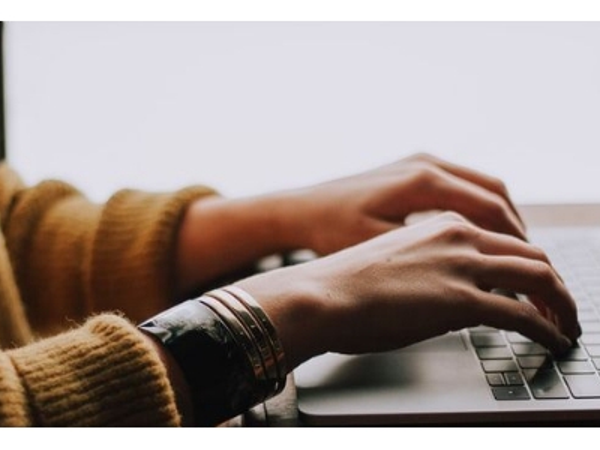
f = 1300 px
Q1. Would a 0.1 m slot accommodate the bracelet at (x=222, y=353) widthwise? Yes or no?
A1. Yes.

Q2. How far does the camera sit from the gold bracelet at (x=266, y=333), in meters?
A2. ~0.668 m.

